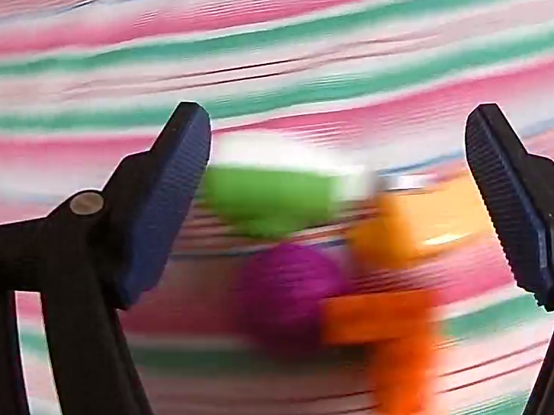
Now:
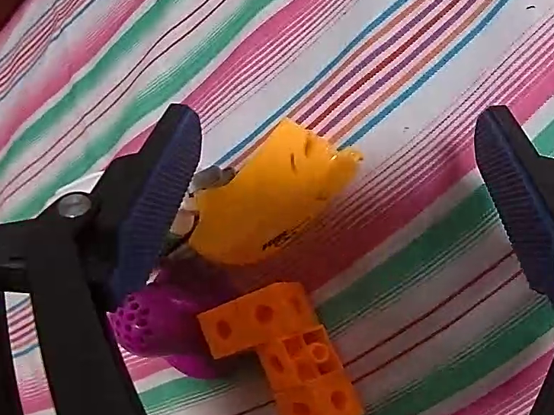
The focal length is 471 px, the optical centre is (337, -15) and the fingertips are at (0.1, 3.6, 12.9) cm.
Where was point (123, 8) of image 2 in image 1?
out of view
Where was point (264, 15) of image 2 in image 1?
[463, 73]
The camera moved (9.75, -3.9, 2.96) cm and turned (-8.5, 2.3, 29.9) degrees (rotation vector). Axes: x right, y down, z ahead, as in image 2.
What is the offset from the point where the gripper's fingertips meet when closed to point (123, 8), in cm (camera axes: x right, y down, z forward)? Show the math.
Match in image 1: out of view, so can't triangulate
Estimated depth ≈ 25.8 cm
Right of the camera ≈ -12.7 cm
Down from the camera ≈ 1.4 cm
Offset = (right, down, depth) − fingertips = (-12.7, 1.4, 25.8) − (0.1, 3.6, 12.9) = (-12.8, -2.2, 12.9) cm
Between the fingers? no
